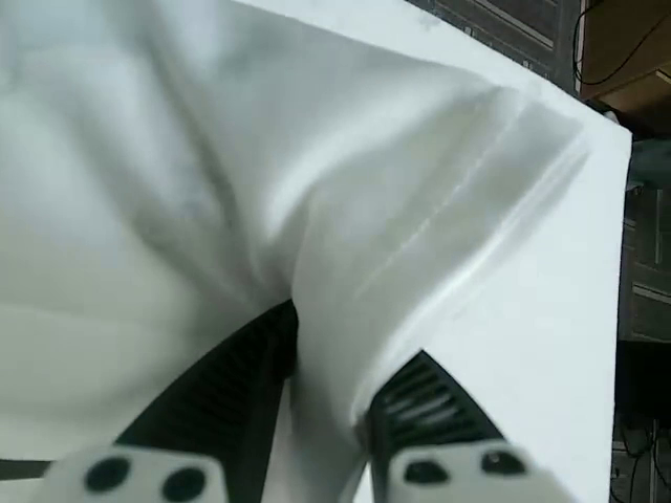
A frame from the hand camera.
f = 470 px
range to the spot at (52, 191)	0.191 m
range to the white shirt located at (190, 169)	0.199 m
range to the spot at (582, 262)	0.362 m
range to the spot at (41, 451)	0.193 m
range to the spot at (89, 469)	0.073 m
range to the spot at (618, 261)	0.383 m
